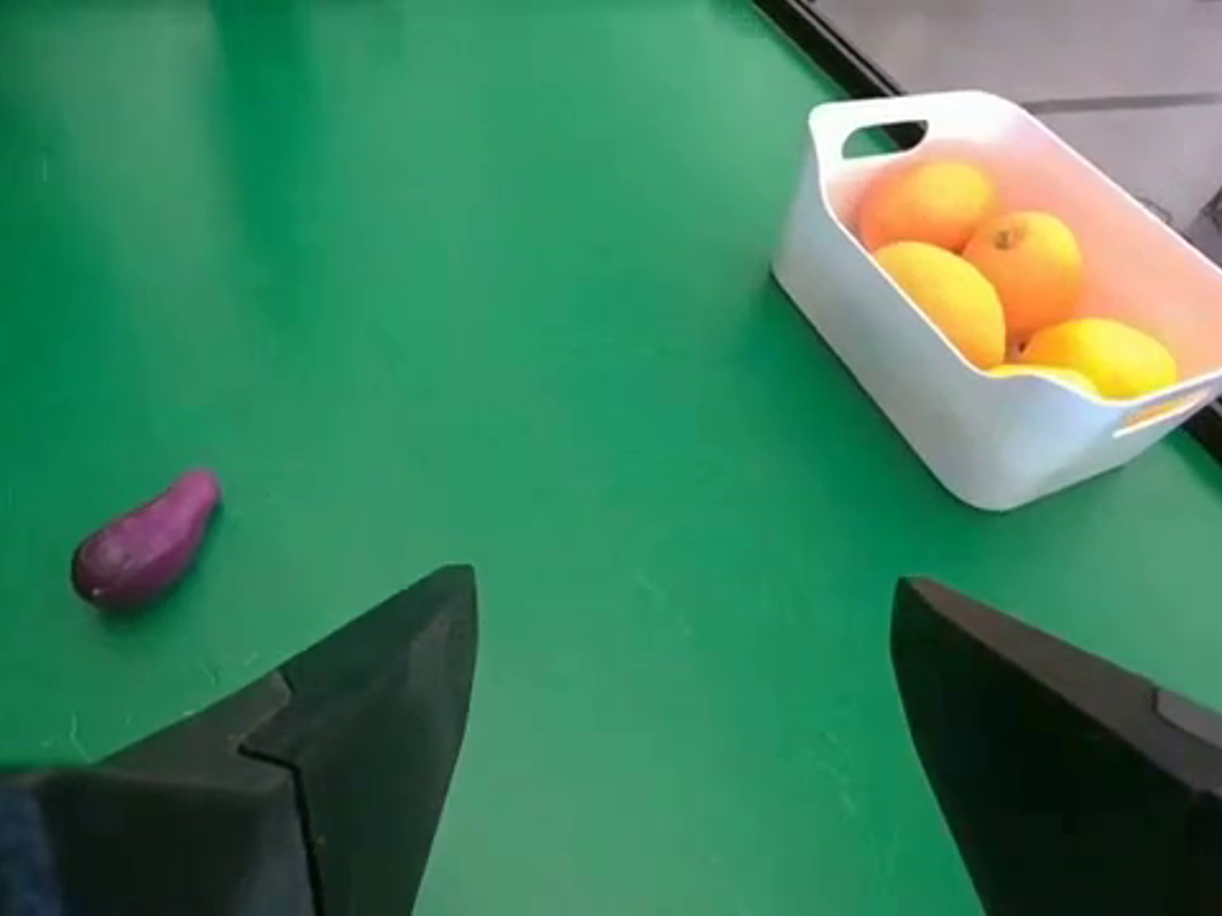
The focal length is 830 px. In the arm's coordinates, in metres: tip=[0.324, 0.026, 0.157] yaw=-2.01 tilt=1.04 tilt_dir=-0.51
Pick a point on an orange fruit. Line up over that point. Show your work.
Orange fruit: at (937, 279)
Where the gripper would land: (587, 881)
Error right in the picture ≈ 0.143 m
Error up in the picture ≈ 0.233 m
Picture right, in the arm's axes = (cos(yaw), sin(yaw)) = (cos(-2.01), sin(-2.01)) = (-0.425, -0.905)
Picture up, in the arm's axes = (-sin(yaw), cos(yaw)) = (0.905, -0.425)
Move = error right * picture right + error up * picture up = 0.143 * (-0.425, -0.905) + 0.233 * (0.905, -0.425) = (0.150, -0.228) m
Goal = tip + move = (0.324, 0.026) + (0.150, -0.228) = (0.474, -0.202) m
Length of the move = sqrt(0.150^2 + (-0.228)^2) = 0.273 m
Lined up to begin with (within 0.02 m)? 0.273 >= 0.02, so no
